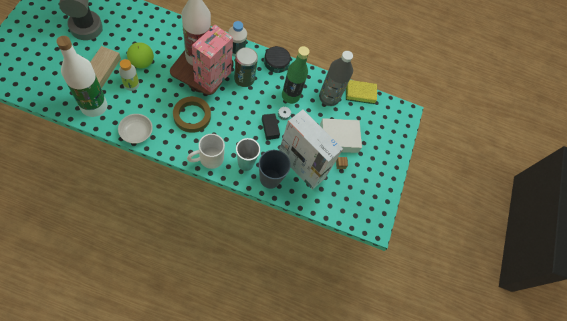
real distance point x=306, y=128 to the cube at x=342, y=163: 0.2 m.
far object the box at x=309, y=149 vs point x=196, y=103: Point x=196, y=103.
range to the bowl at x=135, y=128: 1.3 m.
closer to camera (point x=543, y=256 vs the cube at x=342, y=163): The cube at x=342, y=163.
